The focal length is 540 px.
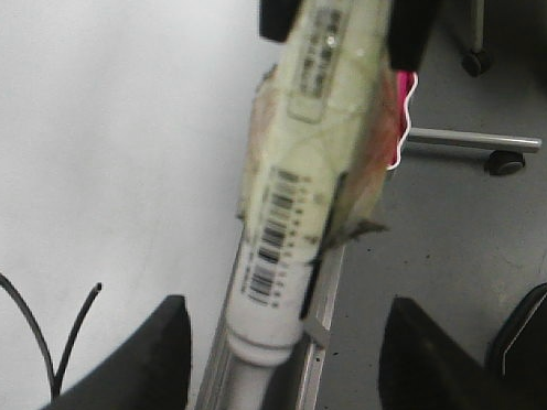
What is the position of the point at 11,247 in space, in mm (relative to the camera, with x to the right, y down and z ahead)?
(-88, 14, 188)

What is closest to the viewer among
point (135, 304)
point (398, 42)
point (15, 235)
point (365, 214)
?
point (398, 42)

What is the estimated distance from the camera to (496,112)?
3.848ft

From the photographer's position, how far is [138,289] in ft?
0.71

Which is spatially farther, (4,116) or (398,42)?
(4,116)

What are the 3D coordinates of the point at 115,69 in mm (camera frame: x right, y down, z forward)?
(-63, -54, 216)

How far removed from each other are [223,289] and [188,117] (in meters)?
0.08

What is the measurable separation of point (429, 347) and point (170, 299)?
50 millimetres

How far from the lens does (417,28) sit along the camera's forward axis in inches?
3.27

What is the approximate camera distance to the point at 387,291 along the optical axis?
1.08 m

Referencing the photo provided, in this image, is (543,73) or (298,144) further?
(543,73)

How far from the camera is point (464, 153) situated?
1.15m

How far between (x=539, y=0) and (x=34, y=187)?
1.36 metres

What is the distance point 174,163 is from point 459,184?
99.6 centimetres

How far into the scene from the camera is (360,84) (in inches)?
3.29

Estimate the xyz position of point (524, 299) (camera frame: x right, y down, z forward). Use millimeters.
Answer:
(457, 171, 995)

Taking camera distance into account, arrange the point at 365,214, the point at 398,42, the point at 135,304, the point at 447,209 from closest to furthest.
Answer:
the point at 398,42
the point at 365,214
the point at 135,304
the point at 447,209

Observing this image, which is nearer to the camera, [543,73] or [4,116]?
[4,116]

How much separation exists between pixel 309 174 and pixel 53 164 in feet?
0.46

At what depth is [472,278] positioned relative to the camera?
105.5 centimetres

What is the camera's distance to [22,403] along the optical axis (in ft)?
0.61

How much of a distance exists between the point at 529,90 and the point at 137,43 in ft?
3.79

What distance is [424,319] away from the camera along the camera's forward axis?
0.10m
